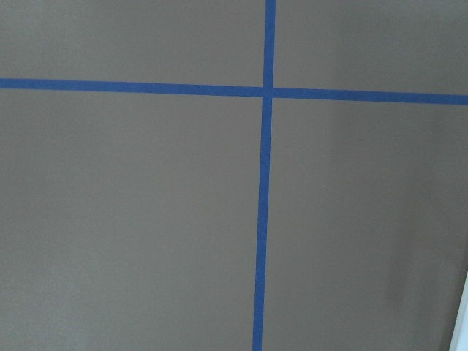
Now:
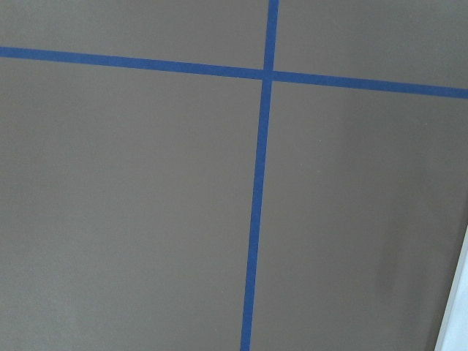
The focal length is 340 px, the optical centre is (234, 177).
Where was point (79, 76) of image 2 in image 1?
[77, 104]
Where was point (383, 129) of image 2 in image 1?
[386, 140]
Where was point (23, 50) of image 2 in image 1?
[19, 80]
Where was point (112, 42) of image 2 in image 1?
[109, 68]
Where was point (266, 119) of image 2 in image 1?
[268, 136]
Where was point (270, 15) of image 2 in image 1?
[267, 31]
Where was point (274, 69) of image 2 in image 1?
[274, 86]
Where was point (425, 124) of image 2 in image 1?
[429, 132]
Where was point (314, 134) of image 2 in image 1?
[317, 149]
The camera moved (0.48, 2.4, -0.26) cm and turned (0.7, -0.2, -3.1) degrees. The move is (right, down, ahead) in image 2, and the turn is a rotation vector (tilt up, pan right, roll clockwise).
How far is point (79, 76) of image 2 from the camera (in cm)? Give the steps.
Same point in image 1: (77, 104)
Lens distortion: small
With the camera's turn undone = (77, 104) rotated by (-0.7, 0.2, 3.1) degrees = (83, 100)
Parallax in y = 100 - 76 = 24 px
Pixels from centre = 100 - 177 = -77 px
Depth = (focal length * move down - pixels from centre * move ahead) / parallax = (340 * 2.4 - (-77) * (-0.26)) / 24 = (816 - 20.02) / 24 = 795.98 / 24 = 33.2 cm
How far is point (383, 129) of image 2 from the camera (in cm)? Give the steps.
Same point in image 1: (386, 140)
Lens distortion: small
With the camera's turn undone = (386, 140) rotated by (-0.7, 0.2, 3.1) degrees = (389, 152)
Parallax in y = 152 - 129 = 23 px
Pixels from centre = 152 - 177 = -25 px
Depth = (focal length * move down - pixels from centre * move ahead) / parallax = (340 * 2.4 - (-25) * (-0.26)) / 23 = (816 - 6.5) / 23 = 809.5 / 23 = 35.2 cm
